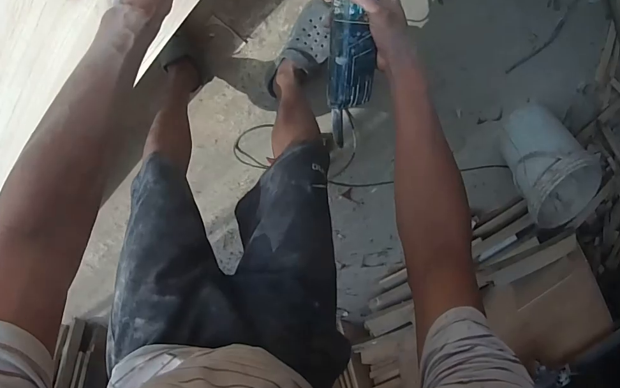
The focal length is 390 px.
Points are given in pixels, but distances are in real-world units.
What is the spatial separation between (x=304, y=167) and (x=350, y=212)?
964 mm

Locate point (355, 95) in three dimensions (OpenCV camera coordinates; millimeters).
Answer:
(61, -124, 492)

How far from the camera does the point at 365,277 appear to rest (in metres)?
1.920

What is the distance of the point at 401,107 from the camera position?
0.464 meters

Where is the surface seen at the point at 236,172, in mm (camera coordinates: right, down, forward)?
(-249, -73, 1305)

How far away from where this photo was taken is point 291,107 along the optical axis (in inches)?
31.94

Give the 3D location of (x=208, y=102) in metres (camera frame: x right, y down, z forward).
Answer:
(-0.288, -0.263, 1.075)

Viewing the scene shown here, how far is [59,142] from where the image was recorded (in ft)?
0.832

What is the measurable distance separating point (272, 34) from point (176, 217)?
0.563 metres

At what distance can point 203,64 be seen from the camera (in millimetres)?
996

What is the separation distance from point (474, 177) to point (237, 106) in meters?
0.981

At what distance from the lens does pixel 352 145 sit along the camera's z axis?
4.205 feet

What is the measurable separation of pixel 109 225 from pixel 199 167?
52.0 centimetres

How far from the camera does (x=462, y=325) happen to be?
0.316 meters

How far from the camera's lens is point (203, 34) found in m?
0.950

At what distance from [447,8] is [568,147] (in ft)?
1.942

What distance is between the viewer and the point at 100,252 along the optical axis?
150.4 centimetres
